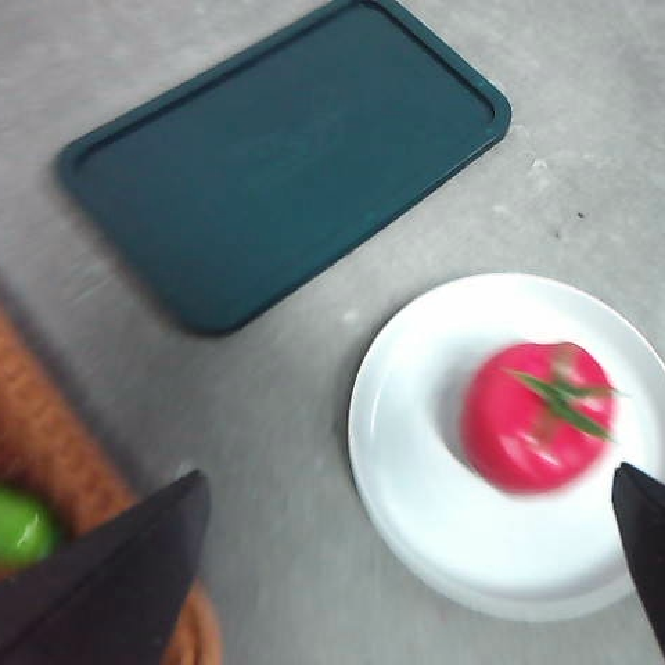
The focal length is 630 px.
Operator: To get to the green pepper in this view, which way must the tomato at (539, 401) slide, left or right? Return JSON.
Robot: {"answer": "left"}
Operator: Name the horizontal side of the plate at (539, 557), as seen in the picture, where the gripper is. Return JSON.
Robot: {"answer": "left"}
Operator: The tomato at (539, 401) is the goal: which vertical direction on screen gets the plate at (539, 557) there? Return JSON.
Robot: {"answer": "up"}
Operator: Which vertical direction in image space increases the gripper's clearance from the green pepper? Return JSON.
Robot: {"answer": "up"}
